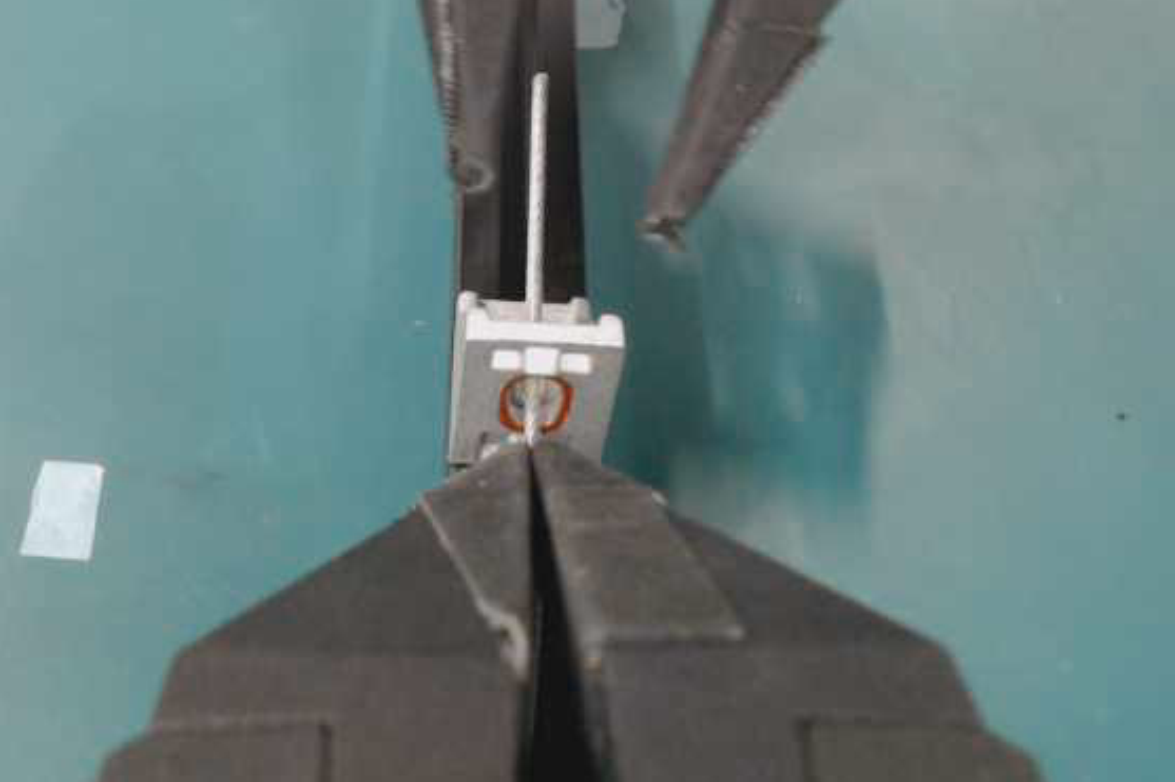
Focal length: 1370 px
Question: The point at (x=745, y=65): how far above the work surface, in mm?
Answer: 79 millimetres.

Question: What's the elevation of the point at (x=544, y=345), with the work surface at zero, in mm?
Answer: 63 millimetres.

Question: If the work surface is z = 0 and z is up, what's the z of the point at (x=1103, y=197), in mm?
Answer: 0 millimetres.

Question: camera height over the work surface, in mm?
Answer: 190 millimetres.

